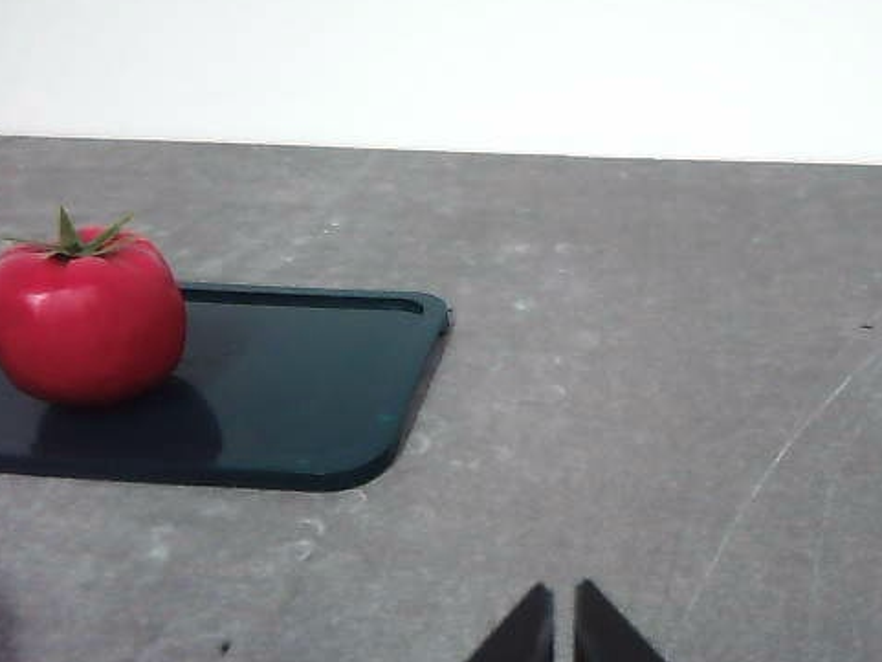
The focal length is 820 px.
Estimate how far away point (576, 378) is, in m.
0.396
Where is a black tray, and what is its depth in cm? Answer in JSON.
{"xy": [307, 404], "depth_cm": 36.8}
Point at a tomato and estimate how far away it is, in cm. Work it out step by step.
Location: (81, 319)
Edges: (33, 242), (138, 393)
Apparent size = sqrt((138 - 33)^2 + (393 - 242)^2) = 184 px
Physical size ≈ 7.4 cm
Depth = focal length * physical size / apparent size = 820 * 7.4 / 184 = 33.0 cm
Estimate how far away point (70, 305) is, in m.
0.323
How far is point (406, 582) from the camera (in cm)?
28.4
